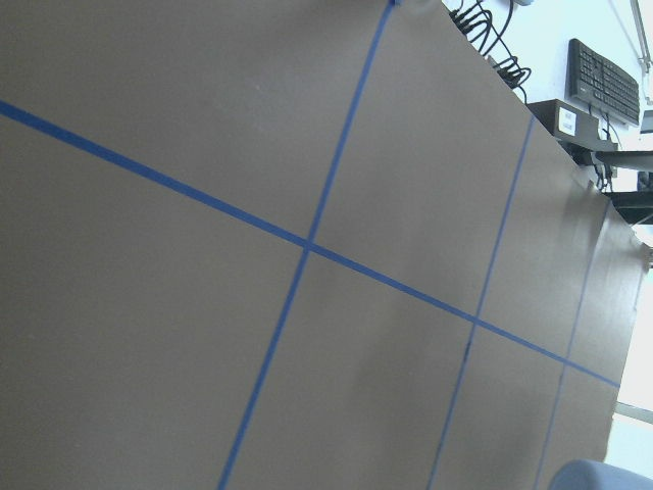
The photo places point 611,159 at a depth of 103.3 cm.
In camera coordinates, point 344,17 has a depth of 56.7 cm.
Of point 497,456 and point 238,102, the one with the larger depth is point 497,456.
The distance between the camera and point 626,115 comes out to 137.2 cm.
